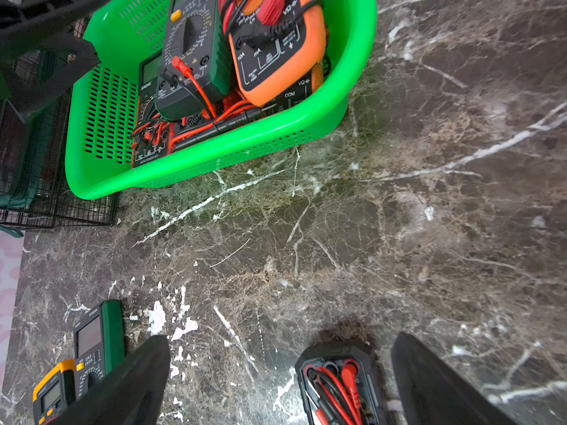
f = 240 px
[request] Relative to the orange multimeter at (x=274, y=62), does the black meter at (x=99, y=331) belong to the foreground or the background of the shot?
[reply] The background
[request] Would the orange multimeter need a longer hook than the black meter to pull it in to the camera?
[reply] No
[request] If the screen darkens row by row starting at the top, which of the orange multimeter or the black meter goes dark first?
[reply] The orange multimeter
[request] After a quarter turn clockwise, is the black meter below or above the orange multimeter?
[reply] Above
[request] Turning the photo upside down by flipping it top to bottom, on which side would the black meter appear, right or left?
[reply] Left
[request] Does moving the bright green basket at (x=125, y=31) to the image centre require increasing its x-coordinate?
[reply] Yes
